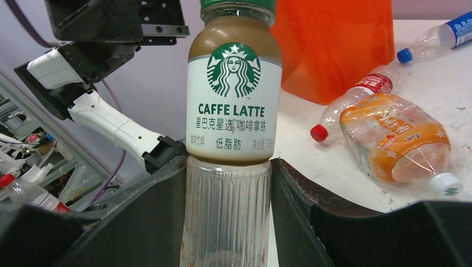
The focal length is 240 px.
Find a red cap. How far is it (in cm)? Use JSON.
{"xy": [318, 132], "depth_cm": 46.6}
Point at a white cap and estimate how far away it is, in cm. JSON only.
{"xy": [445, 184], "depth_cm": 27.8}
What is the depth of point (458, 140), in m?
0.360
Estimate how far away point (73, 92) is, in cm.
48.0
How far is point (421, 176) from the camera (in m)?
0.313
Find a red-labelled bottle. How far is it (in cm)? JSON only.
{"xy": [25, 192], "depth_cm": 62.1}
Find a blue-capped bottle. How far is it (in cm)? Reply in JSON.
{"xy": [450, 34], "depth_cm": 49.8}
